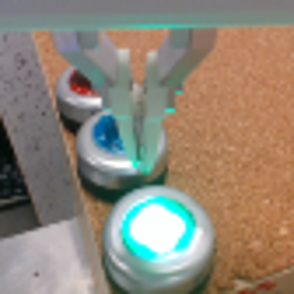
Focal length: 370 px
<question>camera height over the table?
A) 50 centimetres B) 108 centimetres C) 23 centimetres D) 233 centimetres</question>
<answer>C</answer>
